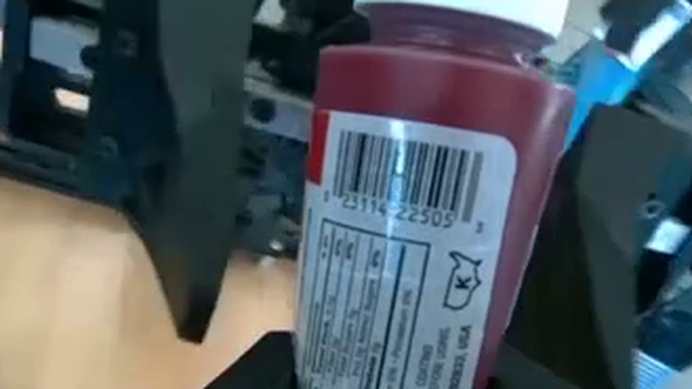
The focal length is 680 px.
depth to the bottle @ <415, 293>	8.2 centimeters.
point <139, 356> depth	46.3 centimeters.
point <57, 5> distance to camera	15.7 centimeters.
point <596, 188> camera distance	14.8 centimeters.
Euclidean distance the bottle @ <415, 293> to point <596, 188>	8.1 centimeters.
